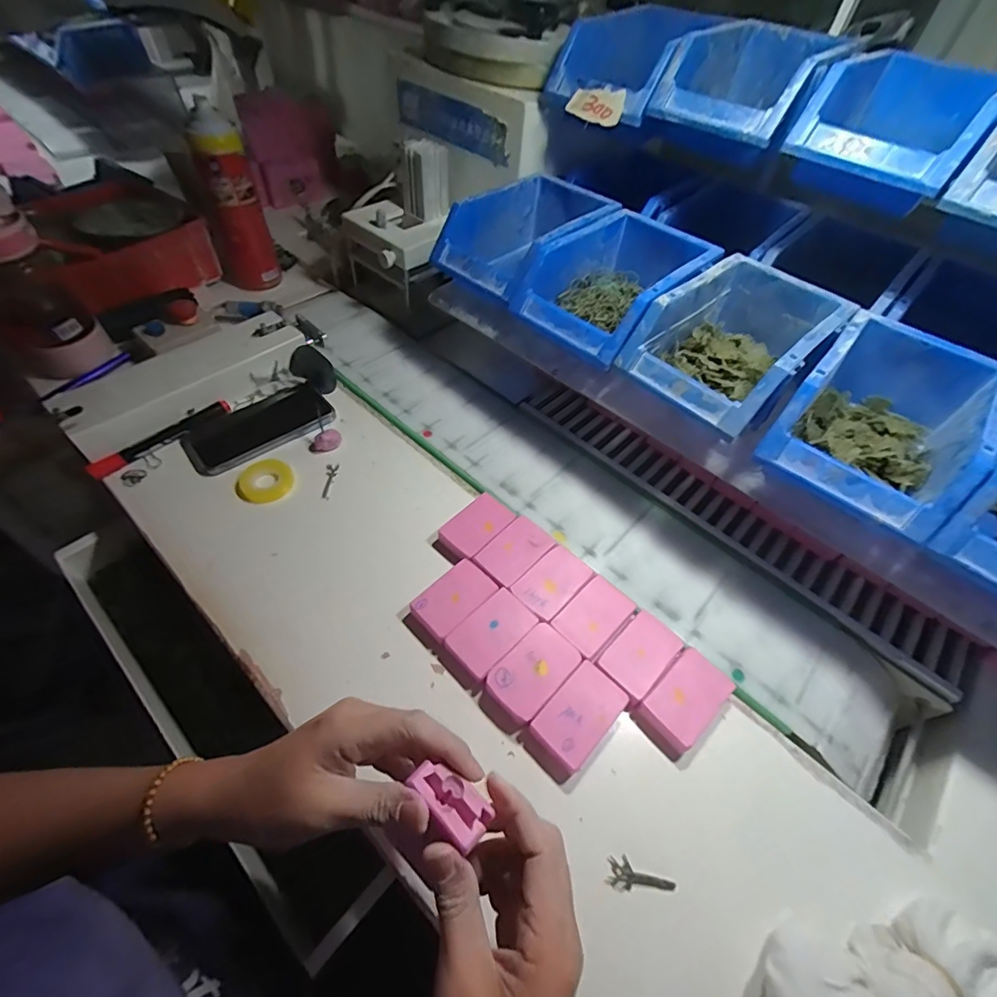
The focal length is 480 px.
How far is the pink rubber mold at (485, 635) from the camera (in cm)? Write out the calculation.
Opposite edges: (519, 600), (458, 664)
Actual span ≈ 7.4 cm
Span in pixels = √((519 - 458)² + (664 - 600)²) = 88 px
Depth = focal length · actual span / span in pixels = 480 · 7.4 / 88 = 40.4 cm
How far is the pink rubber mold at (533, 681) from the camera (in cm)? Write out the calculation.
Opposite edges: (562, 637), (496, 709)
Actual span ≈ 7.8 cm
Span in pixels = √((562 - 496)² + (709 - 637)²) = 98 px
Depth = focal length · actual span / span in pixels = 480 · 7.8 / 98 = 38.2 cm
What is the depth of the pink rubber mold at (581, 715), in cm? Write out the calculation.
Opposite edges: (613, 681), (540, 764)
Actual span ≈ 8.4 cm
Span in pixels = √((613 - 540)² + (764 - 681)²) = 111 px
Depth = focal length · actual span / span in pixels = 480 · 8.4 / 111 = 36.3 cm
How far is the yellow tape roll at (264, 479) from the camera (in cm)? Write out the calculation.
Opposite edges: (236, 482), (294, 482)
Actual span ≈ 6.0 cm
Span in pixels = 294 - 236 = 58 px
Depth = focal length · actual span / span in pixels = 480 · 6.0 / 58 = 49.7 cm
